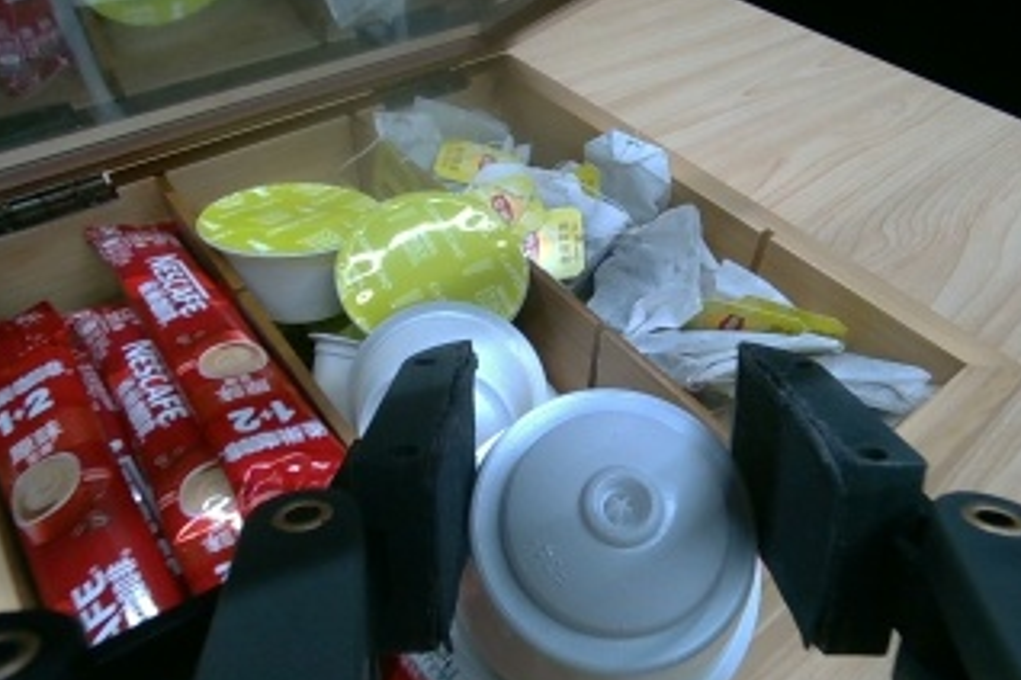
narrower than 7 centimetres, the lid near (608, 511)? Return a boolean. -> true
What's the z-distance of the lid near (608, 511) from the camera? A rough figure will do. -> ~8 centimetres
